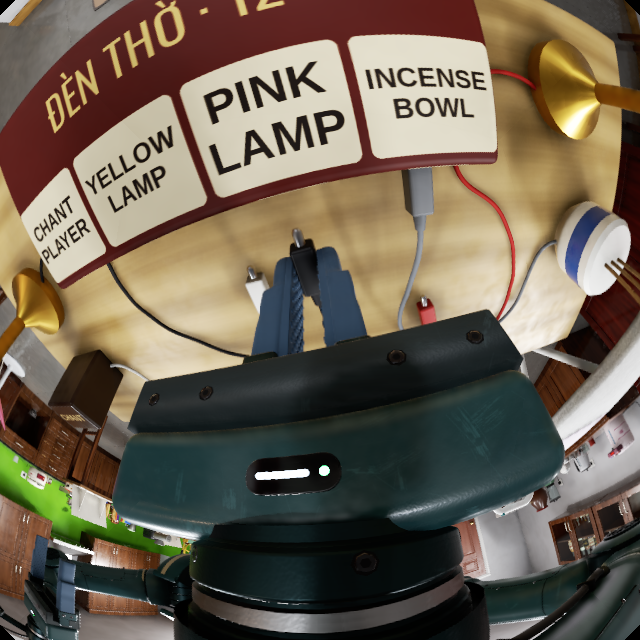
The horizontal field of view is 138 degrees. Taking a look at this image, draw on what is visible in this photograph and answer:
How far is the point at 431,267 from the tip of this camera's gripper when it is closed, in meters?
0.105

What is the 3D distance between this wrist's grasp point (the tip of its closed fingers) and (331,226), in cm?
4.1

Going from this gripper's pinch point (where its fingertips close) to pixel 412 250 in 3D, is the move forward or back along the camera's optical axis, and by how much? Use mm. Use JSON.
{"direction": "forward", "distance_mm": 36}

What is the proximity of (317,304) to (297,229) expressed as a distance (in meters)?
0.048

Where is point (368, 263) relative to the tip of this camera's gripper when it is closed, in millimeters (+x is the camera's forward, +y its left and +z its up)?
(42, -42, 11)

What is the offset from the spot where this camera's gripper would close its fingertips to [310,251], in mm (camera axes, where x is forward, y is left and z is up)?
(-20, -1, 4)

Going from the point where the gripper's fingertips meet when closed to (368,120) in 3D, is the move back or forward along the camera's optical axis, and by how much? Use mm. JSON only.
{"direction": "back", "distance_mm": 76}

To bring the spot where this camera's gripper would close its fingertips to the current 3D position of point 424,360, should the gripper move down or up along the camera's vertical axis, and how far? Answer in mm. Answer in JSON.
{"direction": "down", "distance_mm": 39}

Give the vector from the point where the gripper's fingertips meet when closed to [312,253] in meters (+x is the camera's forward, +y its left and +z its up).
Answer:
(-0.019, -0.002, 0.003)

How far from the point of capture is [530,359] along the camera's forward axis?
1.686 meters

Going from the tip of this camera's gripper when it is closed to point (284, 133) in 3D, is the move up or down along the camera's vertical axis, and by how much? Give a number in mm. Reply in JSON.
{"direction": "up", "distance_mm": 34}

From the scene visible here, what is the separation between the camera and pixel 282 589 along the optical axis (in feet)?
0.075

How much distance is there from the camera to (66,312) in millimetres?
196

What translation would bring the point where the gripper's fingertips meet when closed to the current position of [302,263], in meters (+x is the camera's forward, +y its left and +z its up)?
(-0.015, 0.003, -0.001)

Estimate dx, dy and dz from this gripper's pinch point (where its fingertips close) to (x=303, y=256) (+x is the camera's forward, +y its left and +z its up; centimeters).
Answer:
(-1.8, 0.2, 0.2)

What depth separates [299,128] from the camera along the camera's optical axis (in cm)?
7.5

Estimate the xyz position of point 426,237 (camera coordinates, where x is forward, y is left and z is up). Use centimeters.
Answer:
(17.8, -7.8, 6.0)

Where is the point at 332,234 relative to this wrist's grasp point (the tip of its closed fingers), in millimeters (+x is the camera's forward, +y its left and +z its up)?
(25, -15, 28)
